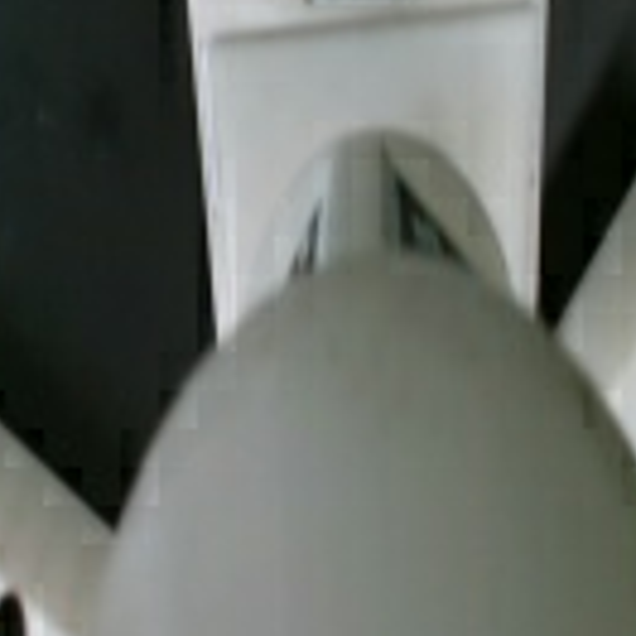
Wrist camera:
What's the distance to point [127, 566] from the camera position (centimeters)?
about 6.7 centimeters
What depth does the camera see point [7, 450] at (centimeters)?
about 22.5 centimeters
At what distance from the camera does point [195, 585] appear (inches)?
about 2.4 inches
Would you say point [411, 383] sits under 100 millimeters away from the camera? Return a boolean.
true
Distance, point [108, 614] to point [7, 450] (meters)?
about 0.174 meters
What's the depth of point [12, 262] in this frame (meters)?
about 0.215 meters
